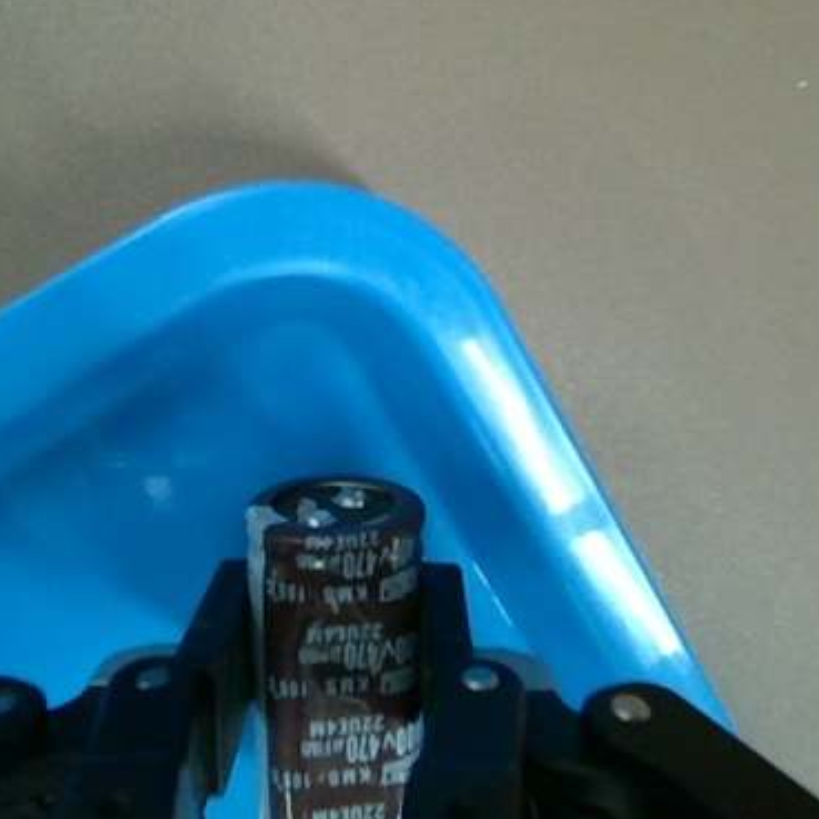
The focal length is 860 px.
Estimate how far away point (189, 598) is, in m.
0.159
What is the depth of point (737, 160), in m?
0.166
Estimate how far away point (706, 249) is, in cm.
16.7
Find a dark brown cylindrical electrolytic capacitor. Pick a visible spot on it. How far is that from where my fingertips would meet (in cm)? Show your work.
Where the fingertips would meet: at (337, 643), depth ≈ 16.4 cm
Dark brown cylindrical electrolytic capacitor: at (336, 542), depth ≈ 12.6 cm
Ahead = object depth − fingertip depth = 12.6 − 16.4 = -3.8 cm
Right of the fingertips ≈ 0.2 cm
Down from the fingertips ≈ -2.9 cm
Distance = √(ahead² + right² + down²) = √((-3.8)² + 0.2² + (-2.9)²) = 4.8 cm
